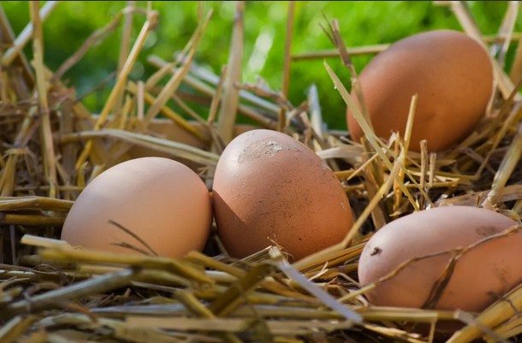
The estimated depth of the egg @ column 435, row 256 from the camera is 352 mm.
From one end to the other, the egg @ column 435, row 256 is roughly 56 mm.
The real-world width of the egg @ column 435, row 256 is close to 35 mm.
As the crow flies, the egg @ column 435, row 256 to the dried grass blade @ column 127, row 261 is 104 mm.
